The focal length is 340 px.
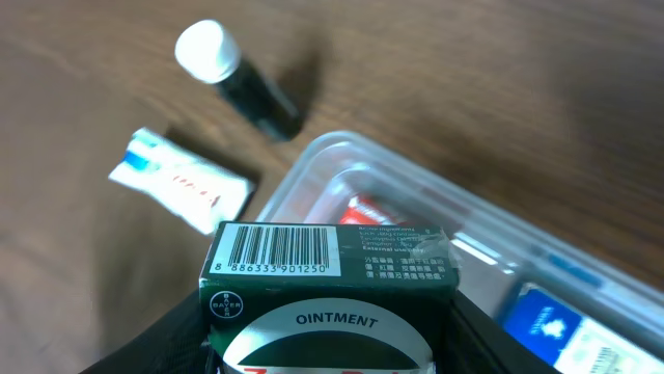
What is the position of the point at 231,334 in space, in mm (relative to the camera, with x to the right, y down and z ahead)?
(-21, 32, 73)

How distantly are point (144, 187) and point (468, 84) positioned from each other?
0.272m

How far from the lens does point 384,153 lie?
0.157 m

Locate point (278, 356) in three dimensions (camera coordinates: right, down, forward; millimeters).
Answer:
(-11, 37, 71)

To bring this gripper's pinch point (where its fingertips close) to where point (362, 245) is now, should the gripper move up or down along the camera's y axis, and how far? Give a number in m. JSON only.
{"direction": "up", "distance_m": 0.021}

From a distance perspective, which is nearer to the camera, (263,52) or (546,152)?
(546,152)

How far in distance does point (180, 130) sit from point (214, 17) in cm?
12.7

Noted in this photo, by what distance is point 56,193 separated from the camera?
1.164 ft

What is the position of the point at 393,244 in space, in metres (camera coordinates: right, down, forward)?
(0.016, 0.014, 0.081)

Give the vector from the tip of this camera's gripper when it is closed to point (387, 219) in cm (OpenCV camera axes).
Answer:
(3.7, -1.3, 11.7)

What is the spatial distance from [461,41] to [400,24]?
5.3 centimetres

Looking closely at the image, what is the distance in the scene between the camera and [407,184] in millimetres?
163

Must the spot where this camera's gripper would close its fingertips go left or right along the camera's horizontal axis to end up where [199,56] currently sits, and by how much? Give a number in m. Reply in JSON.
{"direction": "left", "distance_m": 0.072}

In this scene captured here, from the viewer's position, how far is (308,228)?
0.085 meters

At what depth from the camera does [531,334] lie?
0.582ft

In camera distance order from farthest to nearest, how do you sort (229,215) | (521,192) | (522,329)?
(229,215)
(521,192)
(522,329)

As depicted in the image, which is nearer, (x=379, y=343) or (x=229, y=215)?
(x=379, y=343)

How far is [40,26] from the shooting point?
1.440ft

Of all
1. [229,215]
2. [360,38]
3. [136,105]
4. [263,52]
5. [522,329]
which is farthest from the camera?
[136,105]

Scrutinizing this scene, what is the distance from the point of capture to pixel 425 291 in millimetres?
71

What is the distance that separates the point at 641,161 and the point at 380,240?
0.226 meters

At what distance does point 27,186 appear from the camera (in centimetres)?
37.1

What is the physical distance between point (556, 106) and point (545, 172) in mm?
49

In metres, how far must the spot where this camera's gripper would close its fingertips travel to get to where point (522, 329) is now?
0.141

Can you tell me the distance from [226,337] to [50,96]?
1.544ft

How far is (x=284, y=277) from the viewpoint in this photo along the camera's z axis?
70 mm

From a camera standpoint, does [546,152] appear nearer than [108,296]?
Yes
